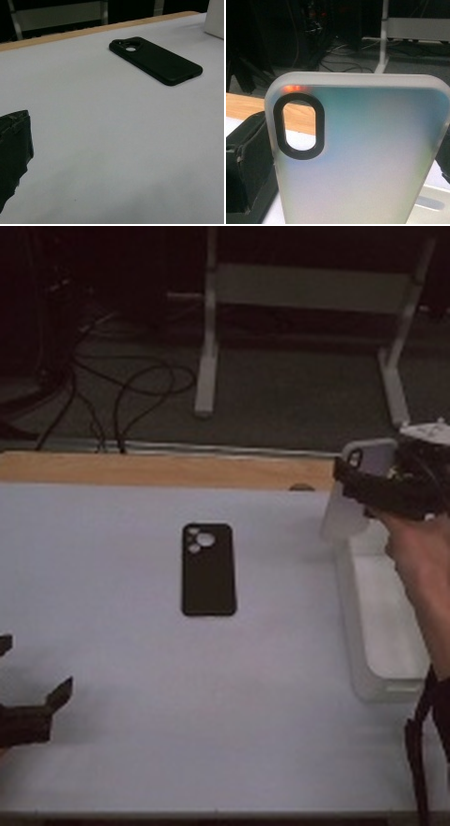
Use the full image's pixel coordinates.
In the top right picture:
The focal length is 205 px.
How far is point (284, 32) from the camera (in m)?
1.421
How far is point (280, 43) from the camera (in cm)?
149.5
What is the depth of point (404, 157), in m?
0.085
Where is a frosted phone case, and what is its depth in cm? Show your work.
Position in the image: (360, 153)
Edge pixels: (271, 147), (439, 147)
Size in pixels = 439 − 271 = 168 px
True size ≈ 6.8 cm
Depth = focal length × true size / size in pixels = 205 × 6.8 / 168 = 8.3 cm
